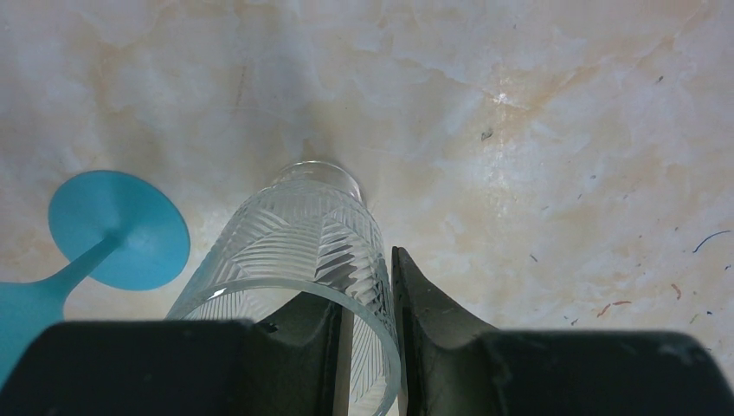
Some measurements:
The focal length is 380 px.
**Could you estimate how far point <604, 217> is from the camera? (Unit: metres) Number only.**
0.212

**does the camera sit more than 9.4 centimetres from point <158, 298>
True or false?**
True

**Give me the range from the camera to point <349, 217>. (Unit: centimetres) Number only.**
12.7

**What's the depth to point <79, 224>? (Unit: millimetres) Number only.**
202

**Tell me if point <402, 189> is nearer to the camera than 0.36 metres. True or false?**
True

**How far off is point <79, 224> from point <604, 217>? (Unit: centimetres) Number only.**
29.3

